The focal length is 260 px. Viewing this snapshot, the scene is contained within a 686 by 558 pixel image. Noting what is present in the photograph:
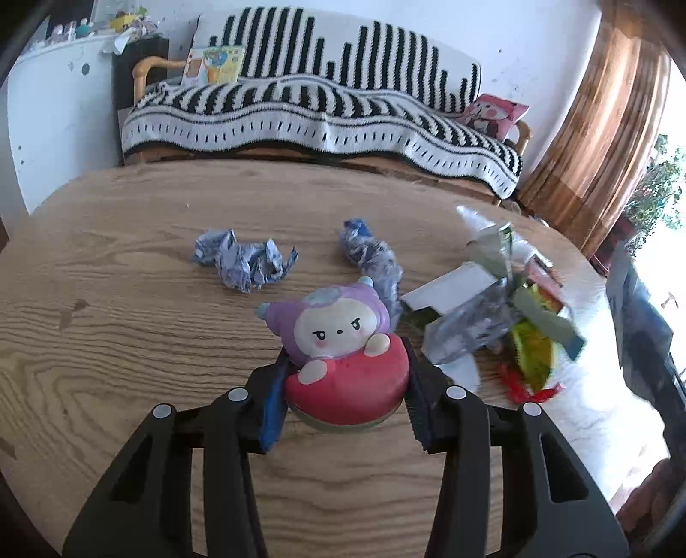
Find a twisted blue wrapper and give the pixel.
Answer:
[373,258]

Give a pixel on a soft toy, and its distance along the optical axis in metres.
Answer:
(341,356), 0.102 metres

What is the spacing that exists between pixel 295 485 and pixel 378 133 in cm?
91.8

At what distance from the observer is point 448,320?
186 mm

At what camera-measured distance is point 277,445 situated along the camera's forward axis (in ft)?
0.437

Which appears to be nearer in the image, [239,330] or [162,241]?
[239,330]

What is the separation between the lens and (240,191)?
1.000 feet

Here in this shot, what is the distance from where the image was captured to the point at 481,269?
0.746 feet

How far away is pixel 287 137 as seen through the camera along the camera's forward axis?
0.755 meters

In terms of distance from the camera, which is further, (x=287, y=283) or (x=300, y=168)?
(x=300, y=168)

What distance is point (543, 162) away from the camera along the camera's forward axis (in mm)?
1611

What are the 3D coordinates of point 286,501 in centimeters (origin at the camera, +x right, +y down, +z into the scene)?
(-3.4, 12.9, 10.9)

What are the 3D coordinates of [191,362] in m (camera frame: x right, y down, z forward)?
(-0.106, 0.058, 0.154)

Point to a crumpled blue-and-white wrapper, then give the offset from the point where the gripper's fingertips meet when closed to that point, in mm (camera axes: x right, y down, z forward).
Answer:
[247, 262], offset (-72, -47, 58)

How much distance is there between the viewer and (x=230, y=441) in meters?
0.056

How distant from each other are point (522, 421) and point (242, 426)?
8.7 centimetres

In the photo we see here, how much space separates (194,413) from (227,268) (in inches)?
5.21

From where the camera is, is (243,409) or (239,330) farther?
(239,330)

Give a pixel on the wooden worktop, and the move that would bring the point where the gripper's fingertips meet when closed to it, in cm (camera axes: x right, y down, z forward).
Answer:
(129,335), offset (-16.6, 0.9, 2.0)

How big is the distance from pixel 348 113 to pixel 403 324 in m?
0.787

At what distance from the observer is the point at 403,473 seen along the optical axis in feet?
0.436
